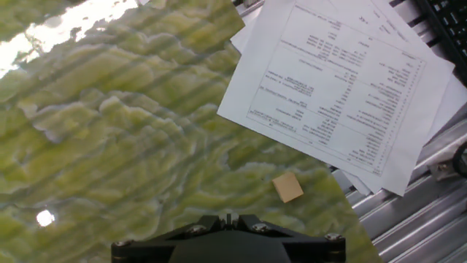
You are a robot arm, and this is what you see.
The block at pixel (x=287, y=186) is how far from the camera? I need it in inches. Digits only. 18.6
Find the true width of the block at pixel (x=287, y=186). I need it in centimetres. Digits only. 3.2
